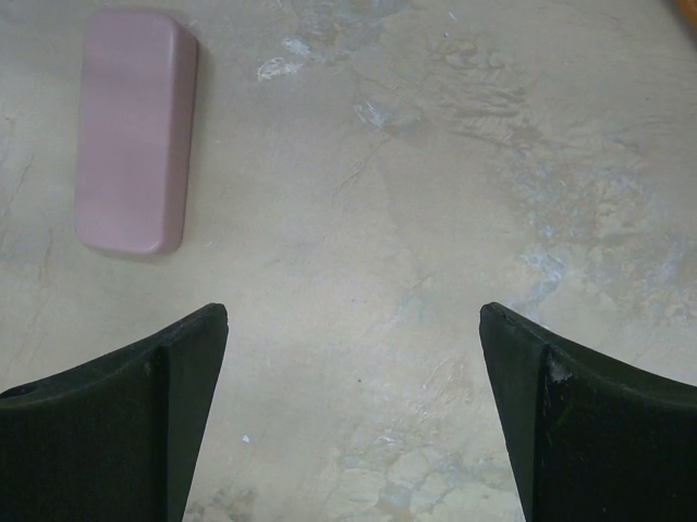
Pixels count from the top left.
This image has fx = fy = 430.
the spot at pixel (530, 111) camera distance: 0.285 m
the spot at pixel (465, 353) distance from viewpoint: 0.306 m
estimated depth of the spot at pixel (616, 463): 0.072 m
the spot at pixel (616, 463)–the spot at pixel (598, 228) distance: 0.253 m
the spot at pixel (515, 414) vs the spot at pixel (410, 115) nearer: the spot at pixel (515, 414)
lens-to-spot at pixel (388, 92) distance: 0.295 m
